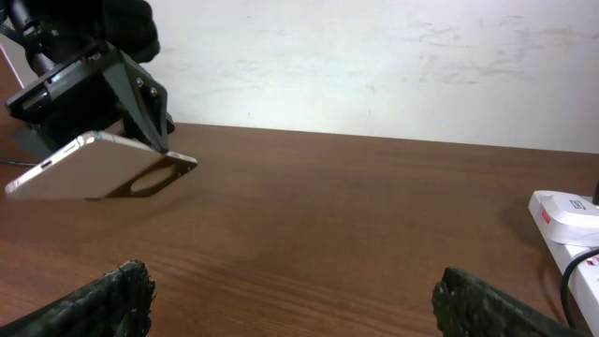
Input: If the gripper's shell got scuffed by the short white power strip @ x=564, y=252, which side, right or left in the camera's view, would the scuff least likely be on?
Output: left
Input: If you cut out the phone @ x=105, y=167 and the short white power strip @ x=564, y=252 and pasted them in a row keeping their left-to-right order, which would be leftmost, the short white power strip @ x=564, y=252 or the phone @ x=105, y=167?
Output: the phone
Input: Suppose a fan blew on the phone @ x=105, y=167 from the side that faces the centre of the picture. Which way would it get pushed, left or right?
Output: left
